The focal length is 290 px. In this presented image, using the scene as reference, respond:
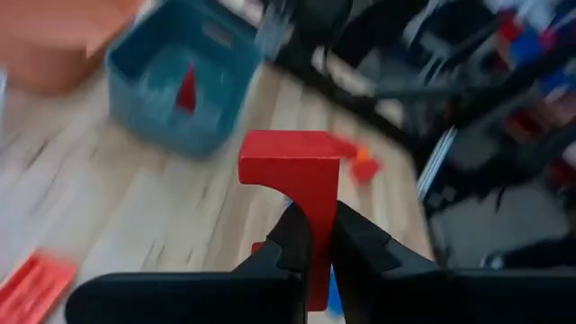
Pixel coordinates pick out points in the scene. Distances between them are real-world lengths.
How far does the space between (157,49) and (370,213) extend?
1.357 feet

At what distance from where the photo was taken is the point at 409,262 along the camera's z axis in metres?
0.06

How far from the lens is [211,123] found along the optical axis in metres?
0.40

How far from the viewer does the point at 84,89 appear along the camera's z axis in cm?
31.8

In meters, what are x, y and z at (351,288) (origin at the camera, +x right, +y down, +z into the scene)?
(0.015, 0.031, 0.074)

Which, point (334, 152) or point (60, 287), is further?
point (60, 287)

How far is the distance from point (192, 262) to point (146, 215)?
65mm

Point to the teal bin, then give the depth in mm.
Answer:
(175, 81), 400 mm

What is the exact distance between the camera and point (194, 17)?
39.9 centimetres

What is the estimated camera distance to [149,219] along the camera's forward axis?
11.29 inches

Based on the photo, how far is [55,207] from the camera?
0.809 ft

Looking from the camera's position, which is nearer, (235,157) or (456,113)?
(235,157)

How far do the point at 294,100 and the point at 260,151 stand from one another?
1.577 feet

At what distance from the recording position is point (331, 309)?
34.8 cm

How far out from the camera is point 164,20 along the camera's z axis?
1.229 ft

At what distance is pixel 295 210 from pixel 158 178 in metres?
0.26

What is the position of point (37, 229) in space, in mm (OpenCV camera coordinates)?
(-204, 52, 232)

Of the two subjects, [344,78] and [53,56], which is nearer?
[53,56]
